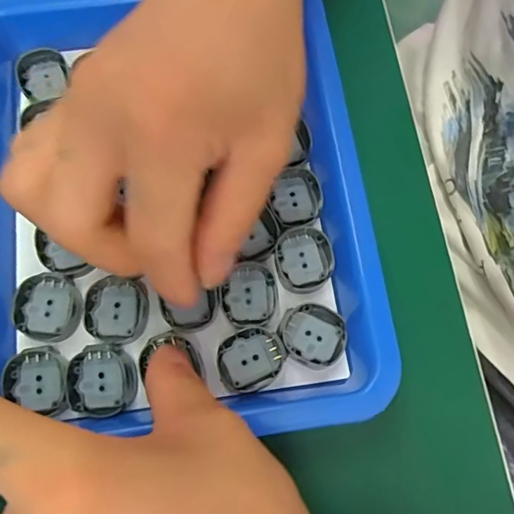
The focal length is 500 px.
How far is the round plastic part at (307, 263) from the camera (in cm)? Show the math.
Endpoints: (302, 226), (302, 292)
Physical span ≈ 3.0 cm
Apparent span = 292 − 226 = 66 px
Distance = focal length × physical span ÷ apparent span = 500 × 3.0 ÷ 66 = 22.7 cm
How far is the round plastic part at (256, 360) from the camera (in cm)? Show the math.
Endpoints: (217, 355), (286, 356)
Physical span ≈ 2.9 cm
Apparent span = √((286 − 217)² + (356 − 355)²) = 69 px
Distance = focal length × physical span ÷ apparent span = 500 × 2.9 ÷ 69 = 21.0 cm
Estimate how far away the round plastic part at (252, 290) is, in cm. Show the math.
Endpoints: (249, 262), (249, 325)
Physical span ≈ 2.8 cm
Apparent span = 325 − 262 = 63 px
Distance = focal length × physical span ÷ apparent span = 500 × 2.8 ÷ 63 = 22.2 cm
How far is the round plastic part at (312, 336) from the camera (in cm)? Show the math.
Endpoints: (279, 336), (346, 336)
Physical span ≈ 2.9 cm
Apparent span = 346 − 279 = 67 px
Distance = focal length × physical span ÷ apparent span = 500 × 2.9 ÷ 67 = 21.6 cm
